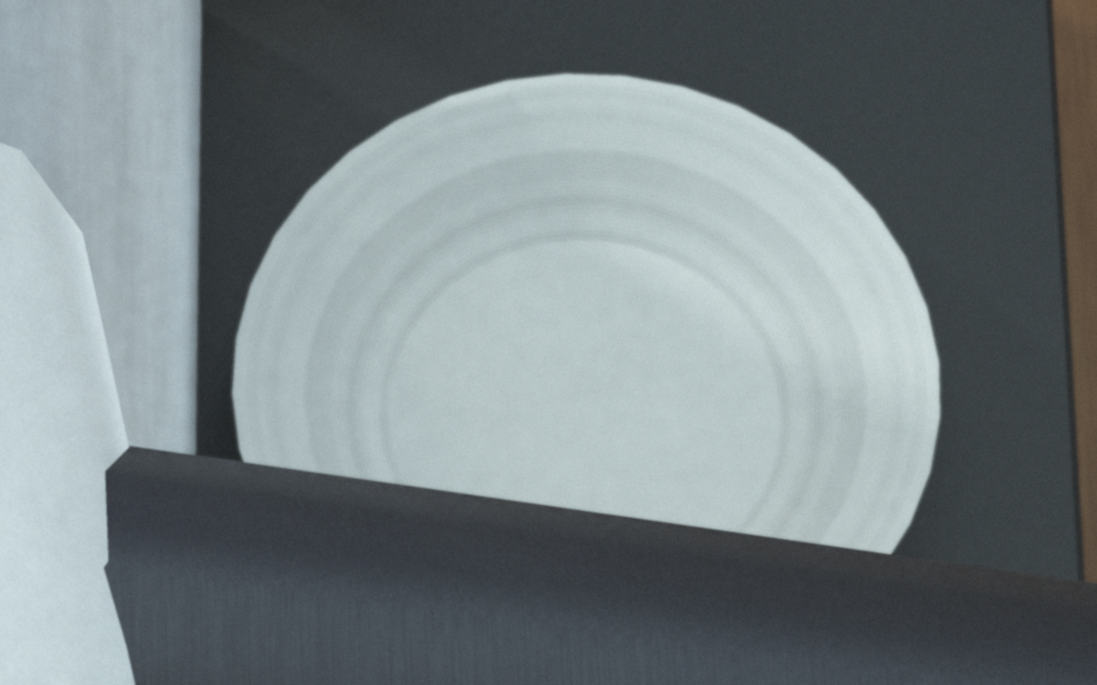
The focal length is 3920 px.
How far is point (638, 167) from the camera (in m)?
0.949
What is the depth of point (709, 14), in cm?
98.5
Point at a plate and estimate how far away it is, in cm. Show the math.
Location: (597, 318)
Endpoints: (270, 245), (933, 340)
Size in the image = √((933 − 270)² + (340 − 245)²) = 670 px
Actual size ≈ 15.8 cm
Depth = focal length × actual size / size in the image = 3920 × 15.8 / 670 = 92.4 cm
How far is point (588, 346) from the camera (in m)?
0.937
